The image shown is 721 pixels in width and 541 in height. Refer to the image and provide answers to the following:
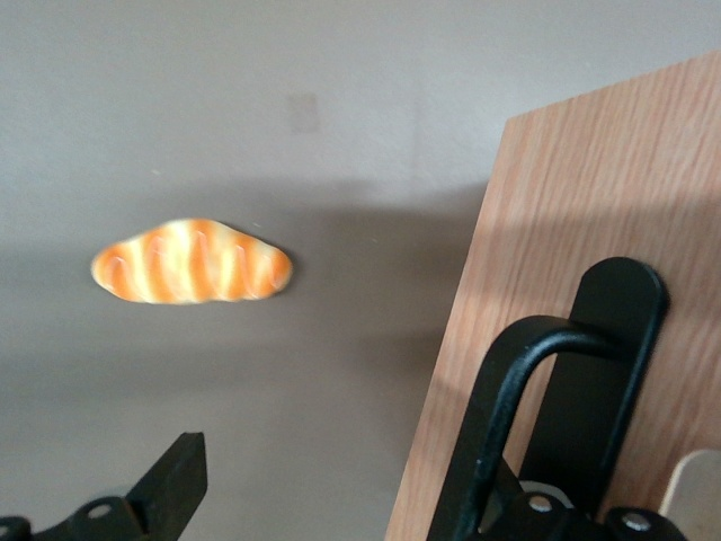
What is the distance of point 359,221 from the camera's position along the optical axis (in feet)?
1.197

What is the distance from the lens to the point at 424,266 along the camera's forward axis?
0.385 metres

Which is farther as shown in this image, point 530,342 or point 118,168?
point 118,168

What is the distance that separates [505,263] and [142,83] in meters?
0.284

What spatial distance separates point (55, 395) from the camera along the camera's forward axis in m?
0.333

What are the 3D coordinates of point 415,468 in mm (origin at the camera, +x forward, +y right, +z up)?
(212, 25, -93)

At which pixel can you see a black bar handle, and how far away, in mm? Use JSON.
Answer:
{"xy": [513, 395], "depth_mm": 117}

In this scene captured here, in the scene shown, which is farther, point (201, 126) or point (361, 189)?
point (361, 189)

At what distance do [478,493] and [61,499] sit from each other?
37.6 centimetres

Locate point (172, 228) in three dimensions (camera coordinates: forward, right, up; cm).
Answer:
(30.9, -13.5, 3.5)

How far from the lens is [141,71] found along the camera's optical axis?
0.310 m

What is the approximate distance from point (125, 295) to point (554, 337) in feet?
0.954

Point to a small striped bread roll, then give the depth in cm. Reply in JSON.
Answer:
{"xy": [193, 262], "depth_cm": 30.4}

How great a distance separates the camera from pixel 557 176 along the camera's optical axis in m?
0.177

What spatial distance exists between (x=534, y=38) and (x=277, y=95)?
22.7cm

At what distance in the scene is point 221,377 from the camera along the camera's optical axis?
36.0 centimetres

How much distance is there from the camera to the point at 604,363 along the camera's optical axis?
132mm

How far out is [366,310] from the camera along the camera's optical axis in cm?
38.0

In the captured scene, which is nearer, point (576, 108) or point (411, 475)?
point (576, 108)
